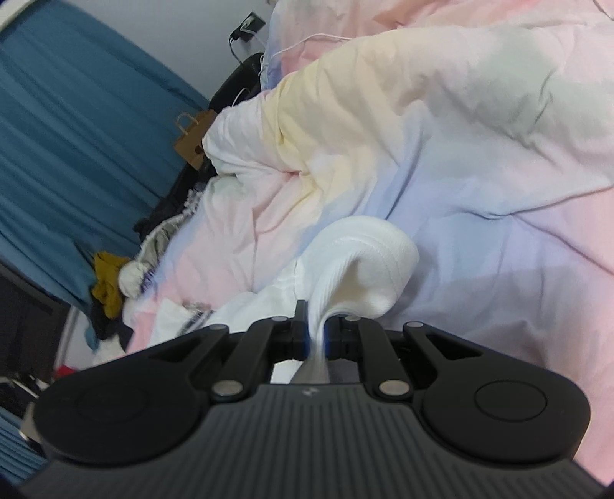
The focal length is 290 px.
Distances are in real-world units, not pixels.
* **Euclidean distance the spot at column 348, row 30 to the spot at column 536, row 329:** 45.0 cm
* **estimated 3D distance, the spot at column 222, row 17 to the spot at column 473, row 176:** 151.0 cm
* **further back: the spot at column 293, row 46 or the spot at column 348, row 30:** The spot at column 293, row 46
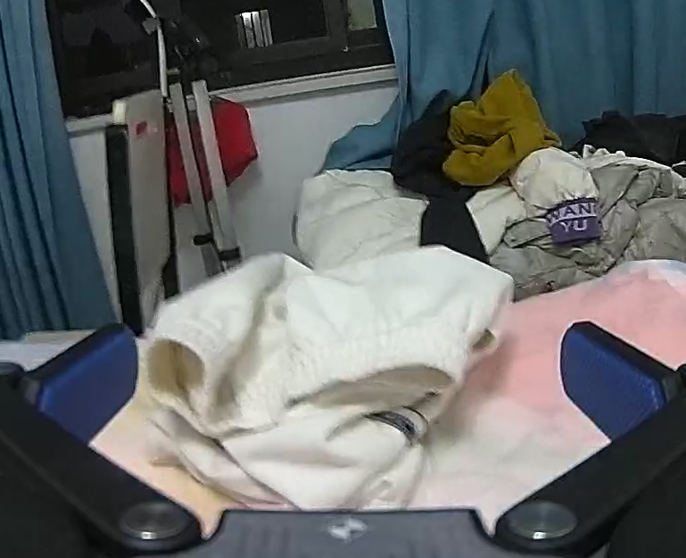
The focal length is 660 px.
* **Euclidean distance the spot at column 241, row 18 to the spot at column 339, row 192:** 74.4 cm
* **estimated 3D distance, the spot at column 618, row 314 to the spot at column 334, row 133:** 122.0 cm
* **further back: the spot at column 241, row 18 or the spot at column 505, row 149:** The spot at column 241, row 18
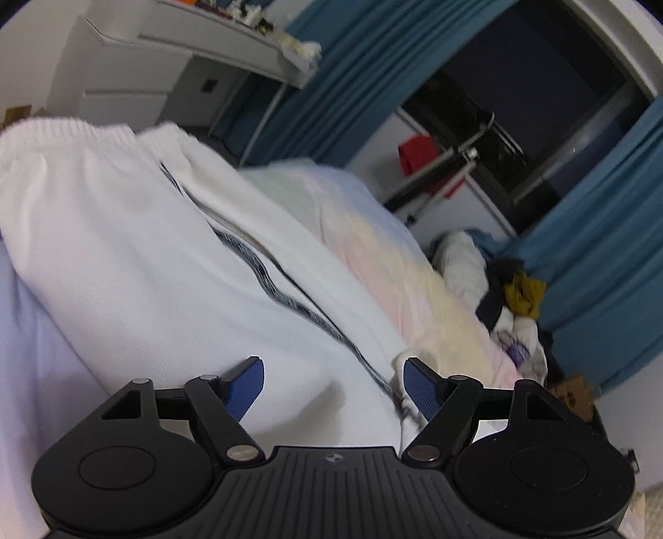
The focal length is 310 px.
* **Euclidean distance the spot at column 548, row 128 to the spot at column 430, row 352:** 178.7 cm
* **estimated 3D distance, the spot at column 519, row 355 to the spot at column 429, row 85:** 154.4 cm
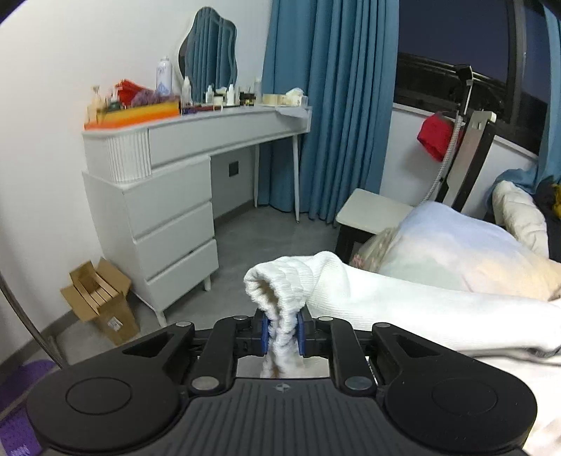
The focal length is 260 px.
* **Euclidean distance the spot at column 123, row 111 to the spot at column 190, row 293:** 93.3 cm
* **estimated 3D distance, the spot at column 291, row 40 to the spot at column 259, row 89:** 44.8 cm
